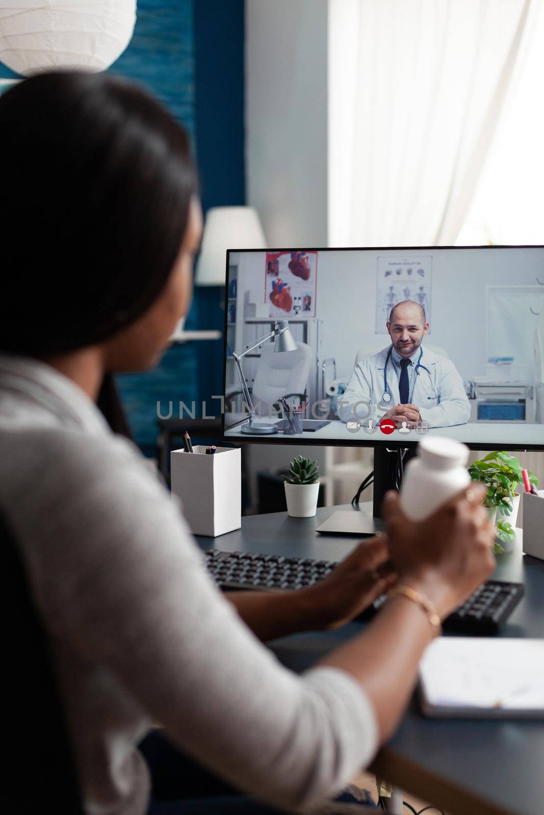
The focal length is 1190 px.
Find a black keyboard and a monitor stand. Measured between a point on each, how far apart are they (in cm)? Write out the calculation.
Black keyboard: pixel (314, 571), depth ≈ 145.3 cm
Monitor stand: pixel (363, 512), depth ≈ 184.1 cm
Difference across the image ≈ 9.8 cm
Depth difference = 184.1 - 145.3 = 38.8 cm
Distance = sqrt(difference across the image^2 + depth difference^2) = sqrt(9.8^2 + 38.8^2) = 40.0 cm
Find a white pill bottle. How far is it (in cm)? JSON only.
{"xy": [434, 476], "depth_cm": 119.7}
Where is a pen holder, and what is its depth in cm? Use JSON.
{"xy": [209, 488], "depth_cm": 168.5}
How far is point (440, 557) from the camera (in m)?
1.17
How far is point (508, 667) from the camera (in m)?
1.25
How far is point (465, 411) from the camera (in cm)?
167.6
